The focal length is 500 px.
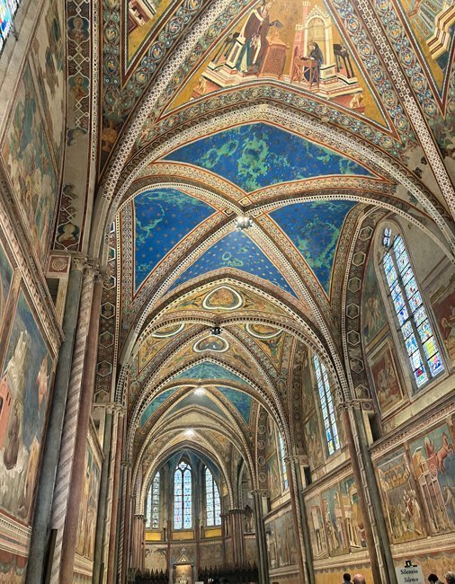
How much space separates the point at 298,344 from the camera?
19.3 meters

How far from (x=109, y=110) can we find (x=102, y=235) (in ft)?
7.64

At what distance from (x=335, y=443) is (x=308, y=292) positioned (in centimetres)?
533

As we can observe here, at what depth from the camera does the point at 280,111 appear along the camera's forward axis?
1048cm

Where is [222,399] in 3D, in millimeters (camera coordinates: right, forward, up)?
(-249, 24922, -5408)

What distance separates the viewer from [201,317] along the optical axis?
17.6 metres

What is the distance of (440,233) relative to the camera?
1038 cm

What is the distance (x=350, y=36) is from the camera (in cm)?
909

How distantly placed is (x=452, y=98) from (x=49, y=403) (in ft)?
28.0

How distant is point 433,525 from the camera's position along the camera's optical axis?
415 inches

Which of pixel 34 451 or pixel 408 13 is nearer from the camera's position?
pixel 34 451

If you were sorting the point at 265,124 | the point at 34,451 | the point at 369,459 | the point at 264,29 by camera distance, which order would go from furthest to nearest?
the point at 369,459 → the point at 265,124 → the point at 264,29 → the point at 34,451

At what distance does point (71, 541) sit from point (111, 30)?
7.47m

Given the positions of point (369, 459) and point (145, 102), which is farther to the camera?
point (369, 459)

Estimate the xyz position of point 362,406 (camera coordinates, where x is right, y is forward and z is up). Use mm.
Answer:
(3856, 14109, -3267)

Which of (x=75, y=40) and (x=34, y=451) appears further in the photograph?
(x=75, y=40)

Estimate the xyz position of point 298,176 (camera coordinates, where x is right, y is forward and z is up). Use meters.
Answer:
(1.73, 12.16, 2.84)

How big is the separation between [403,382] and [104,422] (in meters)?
7.65

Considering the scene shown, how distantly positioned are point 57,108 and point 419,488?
10592mm

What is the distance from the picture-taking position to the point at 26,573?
524cm

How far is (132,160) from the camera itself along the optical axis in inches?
369

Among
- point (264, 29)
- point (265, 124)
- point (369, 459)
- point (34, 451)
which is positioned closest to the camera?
point (34, 451)

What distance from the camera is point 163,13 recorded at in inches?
322
